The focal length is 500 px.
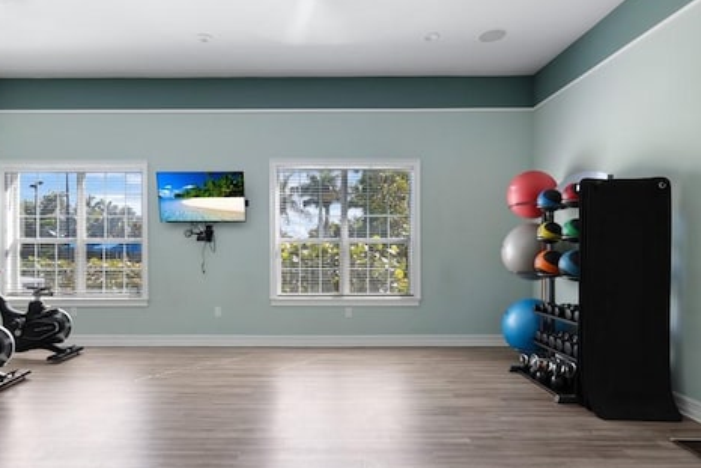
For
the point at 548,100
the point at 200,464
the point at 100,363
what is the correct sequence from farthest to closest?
the point at 548,100 > the point at 100,363 > the point at 200,464

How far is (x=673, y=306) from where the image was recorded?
397cm

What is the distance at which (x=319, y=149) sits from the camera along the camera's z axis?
635cm

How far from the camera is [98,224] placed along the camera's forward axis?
246 inches

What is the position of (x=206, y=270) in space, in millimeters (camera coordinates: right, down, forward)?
(-1827, 460, 6224)

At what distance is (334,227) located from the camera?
6.45 metres

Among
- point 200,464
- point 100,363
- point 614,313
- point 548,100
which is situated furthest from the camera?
point 548,100

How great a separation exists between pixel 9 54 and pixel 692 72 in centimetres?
646

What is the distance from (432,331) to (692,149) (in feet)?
11.3

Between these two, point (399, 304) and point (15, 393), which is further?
point (399, 304)

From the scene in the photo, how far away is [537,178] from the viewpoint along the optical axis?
5250mm

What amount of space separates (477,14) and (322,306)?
364 cm

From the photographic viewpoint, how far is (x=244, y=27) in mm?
4879

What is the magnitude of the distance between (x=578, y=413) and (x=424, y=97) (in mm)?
4090

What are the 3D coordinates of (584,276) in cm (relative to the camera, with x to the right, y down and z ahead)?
(175, 32, 389)

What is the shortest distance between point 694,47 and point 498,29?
1770 millimetres

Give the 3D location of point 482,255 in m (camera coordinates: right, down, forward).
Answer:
(1.64, 0.27, 6.43)

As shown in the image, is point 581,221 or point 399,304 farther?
point 399,304

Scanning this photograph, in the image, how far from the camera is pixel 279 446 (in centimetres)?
306

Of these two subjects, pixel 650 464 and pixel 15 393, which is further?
pixel 15 393

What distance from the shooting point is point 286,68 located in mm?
6024

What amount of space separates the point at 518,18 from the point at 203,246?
4.25 meters

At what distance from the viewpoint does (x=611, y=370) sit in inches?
151
